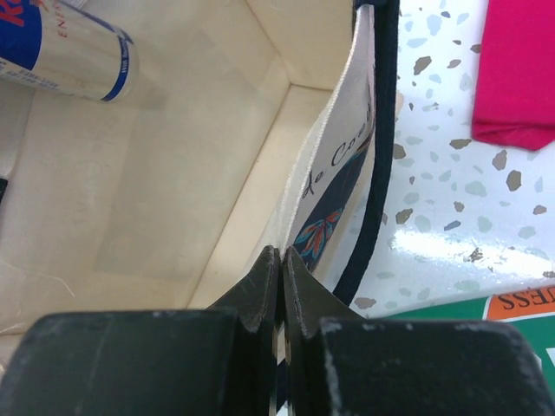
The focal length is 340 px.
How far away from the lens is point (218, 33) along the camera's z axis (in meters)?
0.29

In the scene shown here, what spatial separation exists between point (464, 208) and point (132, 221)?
31.0 cm

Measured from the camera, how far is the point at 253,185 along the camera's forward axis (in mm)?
409

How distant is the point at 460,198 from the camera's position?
0.33 m

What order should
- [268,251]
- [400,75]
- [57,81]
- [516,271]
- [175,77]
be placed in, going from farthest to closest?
[400,75], [516,271], [175,77], [57,81], [268,251]

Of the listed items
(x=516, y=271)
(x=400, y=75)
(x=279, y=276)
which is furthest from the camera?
(x=400, y=75)

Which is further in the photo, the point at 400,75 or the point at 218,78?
the point at 400,75

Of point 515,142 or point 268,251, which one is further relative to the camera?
point 515,142

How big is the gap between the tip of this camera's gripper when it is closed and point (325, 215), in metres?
0.04

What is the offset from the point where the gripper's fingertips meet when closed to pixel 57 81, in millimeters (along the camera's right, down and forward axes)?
(-134, -97, 52)

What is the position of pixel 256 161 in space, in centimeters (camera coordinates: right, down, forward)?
(-3.4, -6.3, 41.4)

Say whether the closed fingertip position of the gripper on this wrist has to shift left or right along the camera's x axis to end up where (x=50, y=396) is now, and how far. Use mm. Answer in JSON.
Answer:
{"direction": "left", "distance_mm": 19}

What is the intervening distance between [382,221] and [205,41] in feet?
0.78

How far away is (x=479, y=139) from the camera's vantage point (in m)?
0.34

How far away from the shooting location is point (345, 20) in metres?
0.27

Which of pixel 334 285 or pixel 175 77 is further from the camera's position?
pixel 334 285

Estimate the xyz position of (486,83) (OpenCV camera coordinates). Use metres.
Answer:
(0.201, -0.129, 0.336)

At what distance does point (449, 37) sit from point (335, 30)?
164 mm

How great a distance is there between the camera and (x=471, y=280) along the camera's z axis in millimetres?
316

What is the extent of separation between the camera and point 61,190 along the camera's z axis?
0.23m

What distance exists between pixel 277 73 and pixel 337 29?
0.11 metres

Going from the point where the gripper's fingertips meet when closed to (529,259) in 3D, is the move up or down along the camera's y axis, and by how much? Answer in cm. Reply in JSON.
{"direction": "down", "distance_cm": 2.4}

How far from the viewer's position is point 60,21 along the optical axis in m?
0.19

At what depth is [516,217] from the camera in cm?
31.3

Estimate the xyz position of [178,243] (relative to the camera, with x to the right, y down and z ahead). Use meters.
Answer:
(-0.113, 0.032, 0.363)

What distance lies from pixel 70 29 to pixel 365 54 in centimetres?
17.1

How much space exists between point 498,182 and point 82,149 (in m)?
0.36
